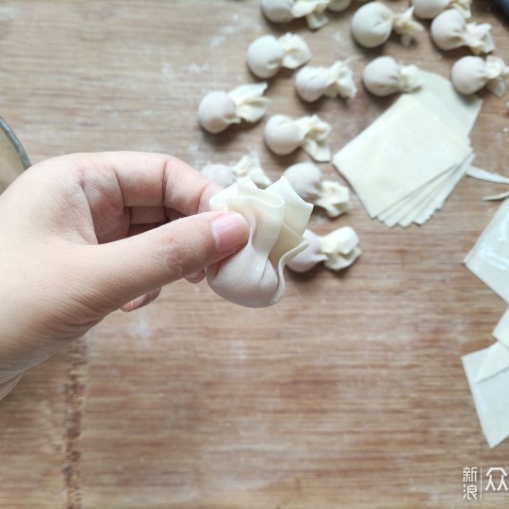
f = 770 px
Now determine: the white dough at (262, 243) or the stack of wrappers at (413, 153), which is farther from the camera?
the stack of wrappers
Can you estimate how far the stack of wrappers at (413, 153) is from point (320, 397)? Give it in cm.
13.6 cm
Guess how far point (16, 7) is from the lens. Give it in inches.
15.5 in
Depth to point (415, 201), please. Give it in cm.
39.3 cm
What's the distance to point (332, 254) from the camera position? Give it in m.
0.376 m
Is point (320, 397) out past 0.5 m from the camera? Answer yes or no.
no
